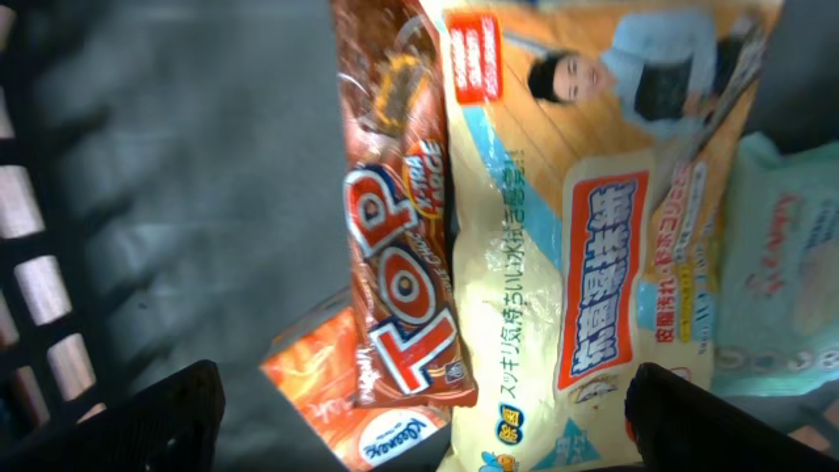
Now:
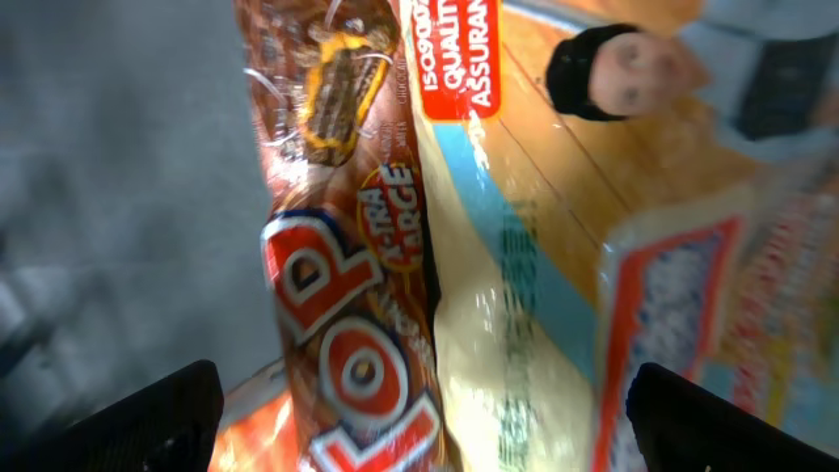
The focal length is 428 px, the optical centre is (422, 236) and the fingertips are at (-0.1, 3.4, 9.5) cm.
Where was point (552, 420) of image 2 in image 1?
[538, 305]
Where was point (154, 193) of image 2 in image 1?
[250, 168]
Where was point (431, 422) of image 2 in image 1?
[451, 328]
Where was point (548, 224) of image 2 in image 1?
[531, 166]
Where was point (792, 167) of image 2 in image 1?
[677, 142]
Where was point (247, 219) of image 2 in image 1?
[318, 188]
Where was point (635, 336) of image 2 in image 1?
[587, 244]
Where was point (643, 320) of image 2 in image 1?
[591, 233]
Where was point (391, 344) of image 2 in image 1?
[422, 270]
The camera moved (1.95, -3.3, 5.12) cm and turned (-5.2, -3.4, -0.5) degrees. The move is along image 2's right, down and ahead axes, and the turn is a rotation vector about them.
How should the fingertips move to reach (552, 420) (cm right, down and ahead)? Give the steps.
Match in image 1: (538, 305)
Lens distortion: small
Without the rotation = (538, 305) rotated by (5.2, 3.4, 0.5) degrees = (564, 268)
Disparity in y = 268 − 420 = -152 px
Pixels from centre = 268 − 236 = 32 px
Depth = (focal length × move down − pixels from centre × move ahead) ÷ disparity = (428 × (-3.3) − 32 × 5.12) ÷ (-152) = (-1412.4 − 163.84) ÷ (-152) = -1576.24 ÷ (-152) = 10.4 cm
Right of the camera = (x − centre x) × depth ÷ focal length = (552 − 422) × 10.4 ÷ 428 = 3.2 cm
Down from the camera = (y − centre y) × depth ÷ focal length = (420 − 236) × 10.4 ÷ 428 = 4.5 cm
Offset = (right, down, depth) − fingertips = (3.2, 4.5, 10.4) − (-0.1, 3.4, 9.5) = (3.3, 1.1, 0.9) cm
Is that point where the fingertips would close? maybe
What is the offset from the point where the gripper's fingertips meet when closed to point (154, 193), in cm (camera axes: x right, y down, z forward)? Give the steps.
Match in image 1: (250, 168)
Lens distortion: small
Without the rotation = (250, 168) rotated by (5.2, 3.4, 0.5) degrees = (277, 128)
Disparity in x = 277 − 154 = 123 px
Pixels from centre = 277 − 422 = -145 px
Depth = (focal length × move right − pixels from centre × move ahead) ÷ disparity = (428 × 1.95 − (-145) × 5.12) ÷ 123 = (834.6 − (-742.4)) ÷ 123 = 1577 ÷ 123 = 12.8 cm
Right of the camera = (x − centre x) × depth ÷ focal length = (154 − 422) × 12.8 ÷ 428 = -8.0 cm
Down from the camera = (y − centre y) × depth ÷ focal length = (193 − 236) × 12.8 ÷ 428 = -1.3 cm
Offset = (right, down, depth) − fingertips = (-8.0, -1.3, 12.8) − (-0.1, 3.4, 9.5) = (-7.9, -4.7, 3.3) cm
Is that point where the fingertips would close? no
